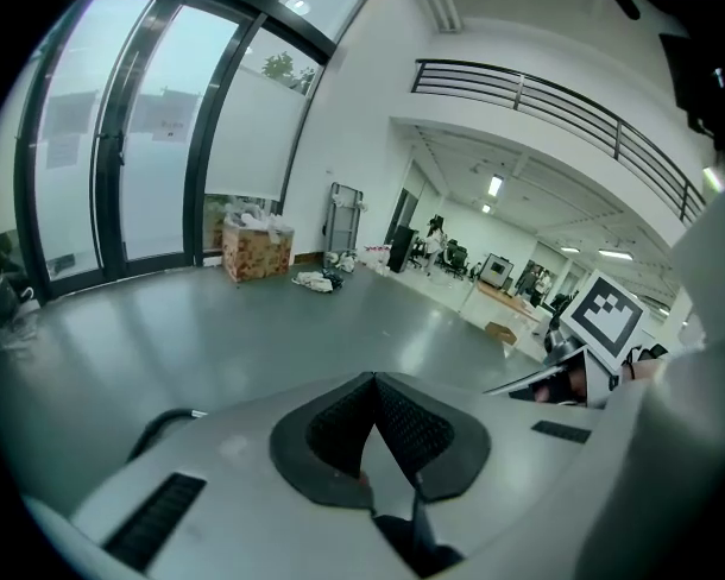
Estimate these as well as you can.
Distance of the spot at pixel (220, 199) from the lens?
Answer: ~1.39 meters
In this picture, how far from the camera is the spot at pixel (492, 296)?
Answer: ~2.13 meters
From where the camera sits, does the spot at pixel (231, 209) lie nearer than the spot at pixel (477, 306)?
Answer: yes
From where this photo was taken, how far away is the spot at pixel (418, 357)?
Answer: ~1.37 meters
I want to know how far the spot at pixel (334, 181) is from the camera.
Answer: ~2.06 meters
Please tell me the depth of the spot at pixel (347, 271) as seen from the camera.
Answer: ~2.53 meters
